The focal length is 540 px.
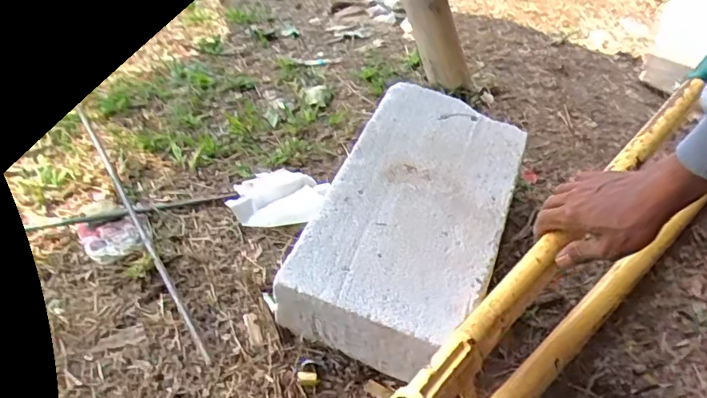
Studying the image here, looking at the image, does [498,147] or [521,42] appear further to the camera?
[521,42]

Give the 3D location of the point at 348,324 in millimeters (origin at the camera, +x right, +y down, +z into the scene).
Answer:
(-5, 120, 522)

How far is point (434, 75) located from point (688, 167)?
0.551 meters

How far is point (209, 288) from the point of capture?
2.016 feet

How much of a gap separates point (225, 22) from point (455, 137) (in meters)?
0.639

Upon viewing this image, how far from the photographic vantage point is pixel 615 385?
1.916ft

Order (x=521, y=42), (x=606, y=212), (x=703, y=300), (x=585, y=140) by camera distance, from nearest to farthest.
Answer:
1. (x=606, y=212)
2. (x=703, y=300)
3. (x=585, y=140)
4. (x=521, y=42)

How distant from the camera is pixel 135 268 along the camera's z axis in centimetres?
62.2

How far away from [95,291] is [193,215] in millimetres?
148

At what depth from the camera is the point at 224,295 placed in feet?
1.995

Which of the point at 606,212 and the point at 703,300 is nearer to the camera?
the point at 606,212

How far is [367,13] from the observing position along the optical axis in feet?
3.735

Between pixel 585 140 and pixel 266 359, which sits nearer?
pixel 266 359

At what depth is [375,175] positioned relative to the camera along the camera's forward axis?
2.063 feet

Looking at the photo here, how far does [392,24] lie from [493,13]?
258mm

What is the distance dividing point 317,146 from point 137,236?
28.7 centimetres

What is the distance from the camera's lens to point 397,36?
1092 millimetres

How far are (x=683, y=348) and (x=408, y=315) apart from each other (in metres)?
0.348

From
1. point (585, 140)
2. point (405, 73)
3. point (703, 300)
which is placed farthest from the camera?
point (405, 73)

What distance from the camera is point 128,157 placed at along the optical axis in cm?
76.5

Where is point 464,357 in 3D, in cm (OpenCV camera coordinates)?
(9.5, 13.7, 46.8)

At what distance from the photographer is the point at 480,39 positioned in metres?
1.099

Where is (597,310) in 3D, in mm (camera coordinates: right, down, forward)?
(274, 125, 610)
